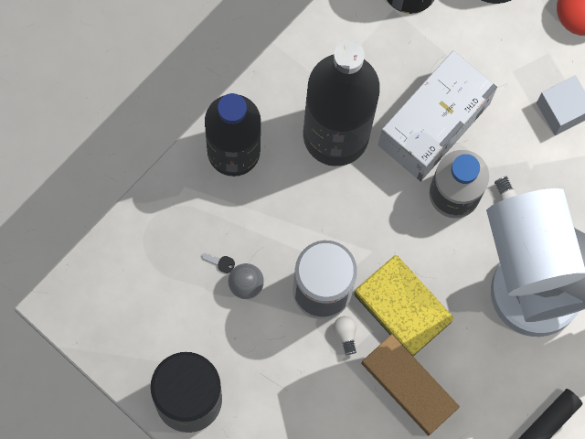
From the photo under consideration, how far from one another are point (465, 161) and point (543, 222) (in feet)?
0.89

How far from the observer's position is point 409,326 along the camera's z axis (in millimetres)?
2145

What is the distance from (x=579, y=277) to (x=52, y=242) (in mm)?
1148

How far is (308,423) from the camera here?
214.4cm

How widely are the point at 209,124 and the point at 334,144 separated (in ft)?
0.46

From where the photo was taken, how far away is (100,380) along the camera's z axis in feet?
7.05

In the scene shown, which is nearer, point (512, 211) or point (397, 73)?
point (512, 211)

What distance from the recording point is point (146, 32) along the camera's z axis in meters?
2.90

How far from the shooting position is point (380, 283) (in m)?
2.15

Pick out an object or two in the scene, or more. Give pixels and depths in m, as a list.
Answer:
- can (324, 279): 2.056 m

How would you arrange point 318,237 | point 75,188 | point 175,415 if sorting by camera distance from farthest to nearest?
point 75,188, point 318,237, point 175,415

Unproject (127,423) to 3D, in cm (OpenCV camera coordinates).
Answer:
(-23.5, 29.1, 277.0)

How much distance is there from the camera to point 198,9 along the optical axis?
2.91m

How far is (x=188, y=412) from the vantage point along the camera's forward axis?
2.03 m

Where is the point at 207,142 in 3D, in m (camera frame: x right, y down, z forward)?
(-0.093, -0.085, 2.125)

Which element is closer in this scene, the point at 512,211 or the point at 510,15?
the point at 512,211

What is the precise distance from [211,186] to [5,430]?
730 millimetres

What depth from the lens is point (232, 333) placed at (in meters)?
2.17
